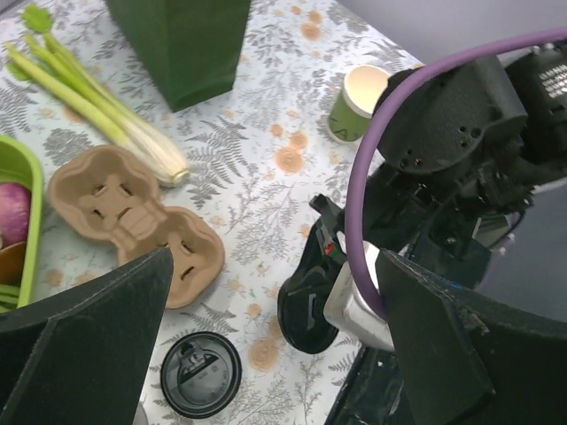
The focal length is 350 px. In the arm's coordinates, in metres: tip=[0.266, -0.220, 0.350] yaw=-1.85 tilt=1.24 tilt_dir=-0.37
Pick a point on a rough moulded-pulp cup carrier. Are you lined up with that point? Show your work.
Rough moulded-pulp cup carrier: pixel (142, 221)
Spot straight below the gripper: (214, 315)
Offset right in the image ≈ -0.095 m
Offset up in the image ≈ 0.096 m
Image right, in the arm's axes = (cos(yaw), sin(yaw)) = (cos(-1.85), sin(-1.85)) = (-0.276, -0.961)
Image up, in the arm's axes = (-sin(yaw), cos(yaw)) = (0.961, -0.276)
Move = offset right * image right + offset up * image up = -0.095 * (-0.276, -0.961) + 0.096 * (0.961, -0.276) = (0.118, 0.065) m
New position = tip + move = (0.266, -0.220) + (0.118, 0.065) = (0.384, -0.155) m
Distance to move = sqrt(0.118^2 + 0.065^2) = 0.135 m
Lined up (within 0.02 m)? 0.135 >= 0.02, so no
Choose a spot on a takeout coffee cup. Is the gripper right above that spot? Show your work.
Takeout coffee cup: pixel (359, 102)
Spot straight below the gripper: (214, 315)
Offset right in the image ≈ 0.173 m
Offset up in the image ≈ 0.284 m
Image right, in the arm's axes = (cos(yaw), sin(yaw)) = (cos(-1.85), sin(-1.85)) = (-0.276, -0.961)
Image up, in the arm's axes = (-sin(yaw), cos(yaw)) = (0.961, -0.276)
Move = offset right * image right + offset up * image up = 0.173 * (-0.276, -0.961) + 0.284 * (0.961, -0.276) = (0.225, -0.245) m
New position = tip + move = (0.266, -0.220) + (0.225, -0.245) = (0.491, -0.465) m
Distance to move = sqrt(0.225^2 + (-0.245)^2) = 0.333 m
Lined up (within 0.02 m)? 0.333 >= 0.02, so no
